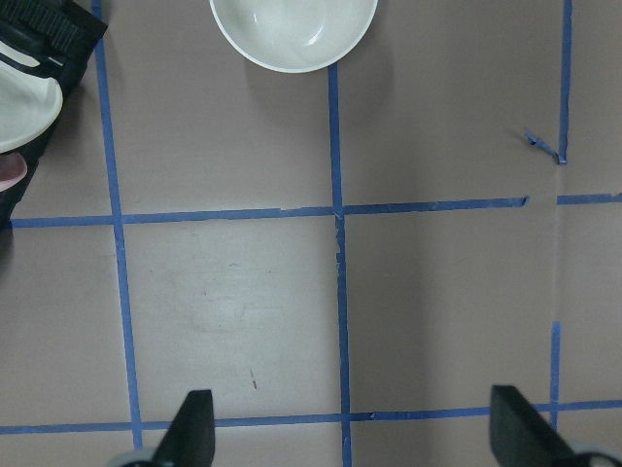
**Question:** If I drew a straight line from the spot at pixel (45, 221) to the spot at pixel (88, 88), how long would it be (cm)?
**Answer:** 15.0 cm

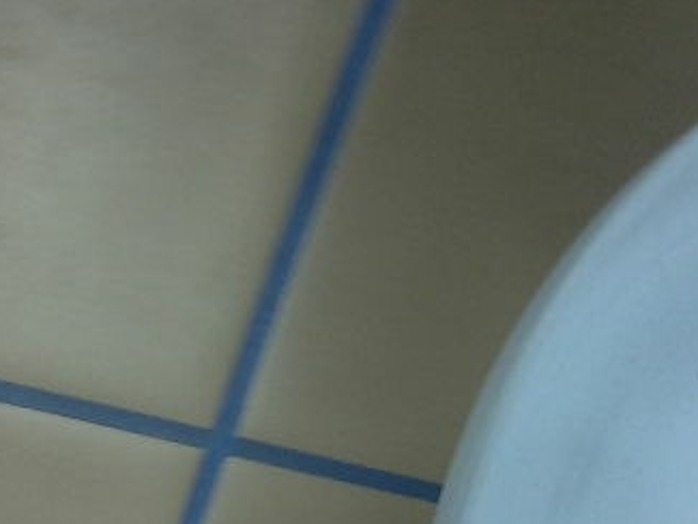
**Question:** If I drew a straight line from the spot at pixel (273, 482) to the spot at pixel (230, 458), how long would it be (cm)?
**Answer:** 2.1 cm

